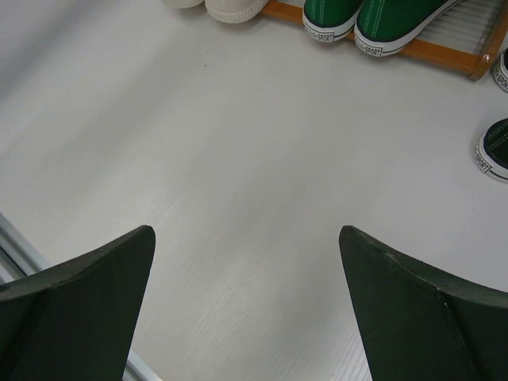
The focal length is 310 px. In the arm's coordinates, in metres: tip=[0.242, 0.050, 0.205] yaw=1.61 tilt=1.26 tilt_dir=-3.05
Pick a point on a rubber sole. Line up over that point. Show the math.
Rubber sole: at (375, 48)
Going straight down, the gripper lands at: (276, 280)
Offset right in the picture ≈ 0.125 m
Offset up in the picture ≈ 0.253 m
Picture right, in the arm's axes = (cos(yaw), sin(yaw)) = (cos(1.61), sin(1.61)) = (-0.039, 0.999)
Picture up, in the arm's axes = (-sin(yaw), cos(yaw)) = (-0.999, -0.039)
Move = offset right * picture right + offset up * picture up = 0.125 * (-0.039, 0.999) + 0.253 * (-0.999, -0.039) = (-0.258, 0.115) m
Goal = tip + move = (0.242, 0.050) + (-0.258, 0.115) = (-0.016, 0.165) m
Length of the move = sqrt((-0.258)^2 + 0.115^2) = 0.282 m
Lined up to begin with (within 0.02 m)? 0.282 >= 0.02, so no
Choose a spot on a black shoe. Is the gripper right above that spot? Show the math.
Black shoe: at (490, 156)
Going straight down, the gripper lands at: (276, 280)
Offset right in the picture ≈ 0.219 m
Offset up in the picture ≈ 0.110 m
Picture right, in the arm's axes = (cos(yaw), sin(yaw)) = (cos(1.61), sin(1.61)) = (-0.039, 0.999)
Picture up, in the arm's axes = (-sin(yaw), cos(yaw)) = (-0.999, -0.039)
Move = offset right * picture right + offset up * picture up = 0.219 * (-0.039, 0.999) + 0.110 * (-0.999, -0.039) = (-0.118, 0.214) m
Goal = tip + move = (0.242, 0.050) + (-0.118, 0.214) = (0.124, 0.264) m
Length of the move = sqrt((-0.118)^2 + 0.214^2) = 0.244 m
Lined up (within 0.02 m)? 0.244 >= 0.02, so no
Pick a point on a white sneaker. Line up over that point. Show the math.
White sneaker: at (233, 16)
Going straight down, the gripper lands at: (276, 280)
Offset right in the picture ≈ -0.045 m
Offset up in the picture ≈ 0.337 m
Picture right, in the arm's axes = (cos(yaw), sin(yaw)) = (cos(1.61), sin(1.61)) = (-0.039, 0.999)
Picture up, in the arm's axes = (-sin(yaw), cos(yaw)) = (-0.999, -0.039)
Move = offset right * picture right + offset up * picture up = -0.045 * (-0.039, 0.999) + 0.337 * (-0.999, -0.039) = (-0.335, -0.058) m
Goal = tip + move = (0.242, 0.050) + (-0.335, -0.058) = (-0.093, -0.008) m
Length of the move = sqrt((-0.335)^2 + (-0.058)^2) = 0.340 m
Lined up to begin with (within 0.02 m)? 0.340 >= 0.02, so no
